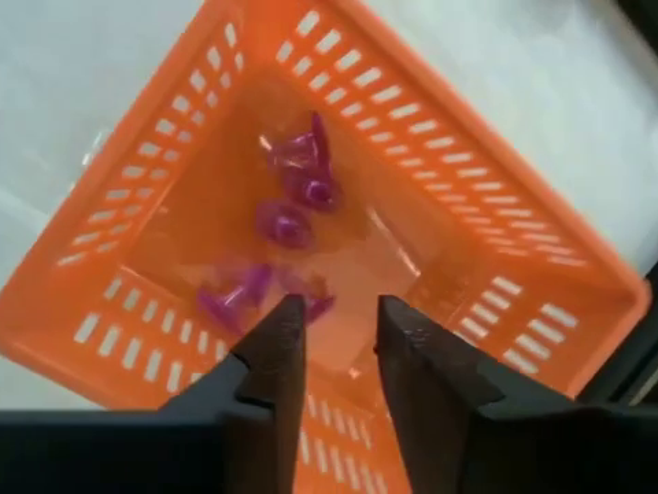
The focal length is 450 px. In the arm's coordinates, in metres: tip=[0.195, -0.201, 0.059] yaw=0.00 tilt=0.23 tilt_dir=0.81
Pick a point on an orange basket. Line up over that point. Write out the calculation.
Orange basket: at (453, 233)
Spot straight below the gripper: (310, 262)
Error right in the picture ≈ 0.058 m
Error up in the picture ≈ 0.008 m
Picture right, in the arm's axes = (cos(yaw), sin(yaw)) = (cos(0.00), sin(0.00)) = (1.000, 0.000)
Picture up, in the arm's axes = (-sin(yaw), cos(yaw)) = (0.000, 1.000)
Move = error right × picture right + error up × picture up = 0.058 × (1.000, 0.000) + 0.008 × (0.000, 1.000) = (0.058, 0.008) m
Target = tip + move = (0.195, -0.201) + (0.058, 0.008) = (0.253, -0.193) m
Distance to move = √(0.058² + 0.008²) = 0.059 m
Lined up already (within 0.02 m)? 0.059 ≥ 0.02, so no
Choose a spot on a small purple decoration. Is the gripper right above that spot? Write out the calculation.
Small purple decoration: at (281, 220)
Spot straight below the gripper: (310, 262)
Error right in the picture ≈ -0.011 m
Error up in the picture ≈ 0.016 m
Picture right, in the arm's axes = (cos(yaw), sin(yaw)) = (cos(0.00), sin(0.00)) = (1.000, 0.000)
Picture up, in the arm's axes = (-sin(yaw), cos(yaw)) = (0.000, 1.000)
Move = error right × picture right + error up × picture up = -0.011 × (1.000, 0.000) + 0.016 × (0.000, 1.000) = (-0.011, 0.016) m
Target = tip + move = (0.195, -0.201) + (-0.011, 0.016) = (0.184, -0.185) m
Distance to move = √((-0.011)² + 0.016²) = 0.019 m
Lined up (within 0.02 m)? 0.019 < 0.02, so yes
